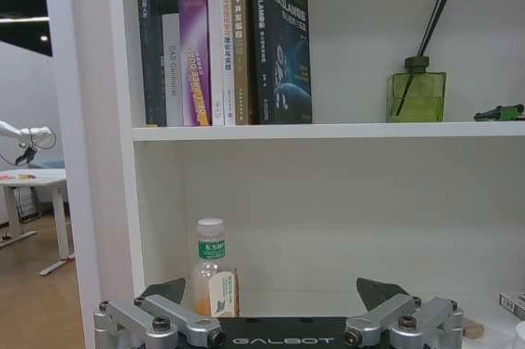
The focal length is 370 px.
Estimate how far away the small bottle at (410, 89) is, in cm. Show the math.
Actual size ≈ 9.6 cm
Edges: (388, 89), (445, 89)
Size in the image = 445 − 388 = 57 px
Depth = focal length × actual size / size in the image = 370 × 9.6 / 57 = 62.3 cm
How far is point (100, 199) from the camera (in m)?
0.794
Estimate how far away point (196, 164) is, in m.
0.752
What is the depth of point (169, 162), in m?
0.664
